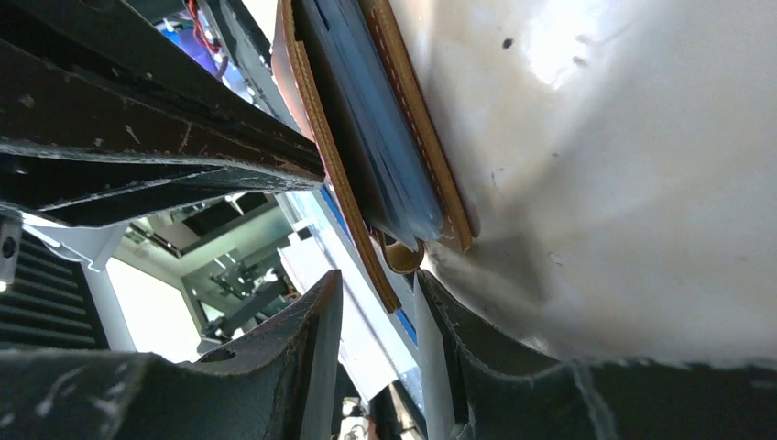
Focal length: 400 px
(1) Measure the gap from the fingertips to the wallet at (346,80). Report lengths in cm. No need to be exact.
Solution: 8 cm.
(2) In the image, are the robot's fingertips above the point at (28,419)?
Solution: Yes.
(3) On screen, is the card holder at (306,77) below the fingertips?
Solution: No.
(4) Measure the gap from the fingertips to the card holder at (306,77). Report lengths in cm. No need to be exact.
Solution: 8 cm.
